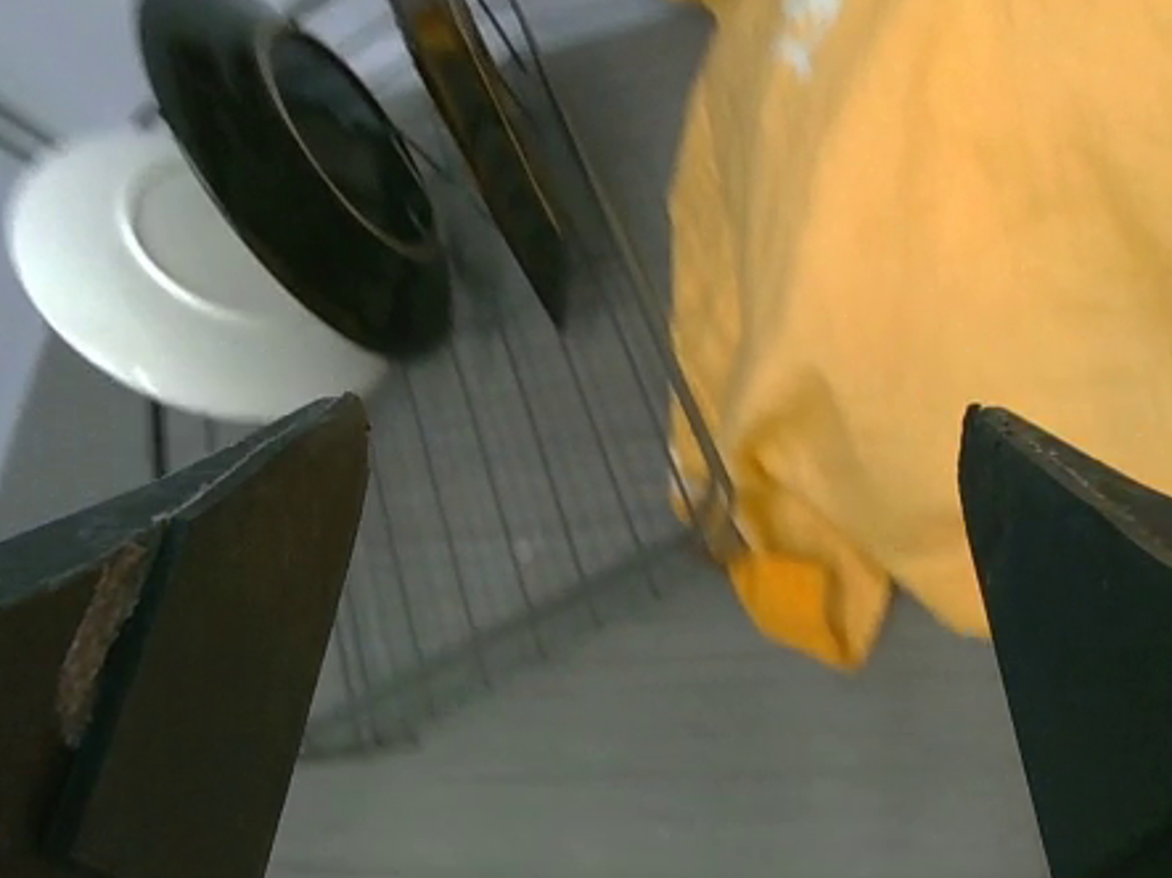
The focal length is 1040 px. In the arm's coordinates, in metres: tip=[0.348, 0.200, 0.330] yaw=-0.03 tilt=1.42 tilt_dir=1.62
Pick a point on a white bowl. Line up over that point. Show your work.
White bowl: at (130, 263)
Where the gripper would land: (1010, 729)
Error right in the image ≈ -0.346 m
Error up in the image ≈ 0.201 m
Image right, in the arm's axes = (cos(yaw), sin(yaw)) = (cos(-0.03), sin(-0.03)) = (1.000, -0.030)
Image up, in the arm's axes = (-sin(yaw), cos(yaw)) = (0.030, 1.000)
Move = error right × image right + error up × image up = -0.346 × (1.000, -0.030) + 0.201 × (0.030, 1.000) = (-0.340, 0.211) m
Target = tip + move = (0.348, 0.200) + (-0.340, 0.211) = (0.008, 0.411) m
Length of the move = √((-0.340)² + 0.211²) = 0.400 m
Lined up already (within 0.02 m)? 0.400 ≥ 0.02, so no
